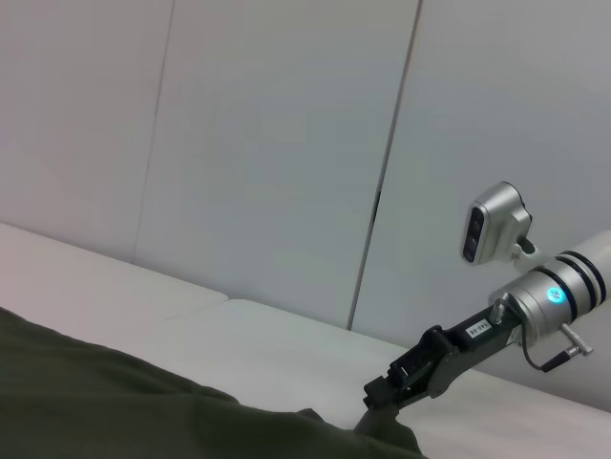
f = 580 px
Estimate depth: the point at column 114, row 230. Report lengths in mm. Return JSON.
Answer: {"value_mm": 983}
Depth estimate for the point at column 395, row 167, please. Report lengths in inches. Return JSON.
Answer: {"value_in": 31.9}
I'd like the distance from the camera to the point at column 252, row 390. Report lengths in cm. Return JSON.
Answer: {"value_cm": 56.3}
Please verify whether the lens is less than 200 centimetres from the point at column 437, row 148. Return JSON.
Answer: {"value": true}
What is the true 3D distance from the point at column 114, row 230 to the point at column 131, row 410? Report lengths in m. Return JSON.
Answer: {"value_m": 0.568}
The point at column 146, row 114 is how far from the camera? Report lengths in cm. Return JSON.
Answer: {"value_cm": 94.5}
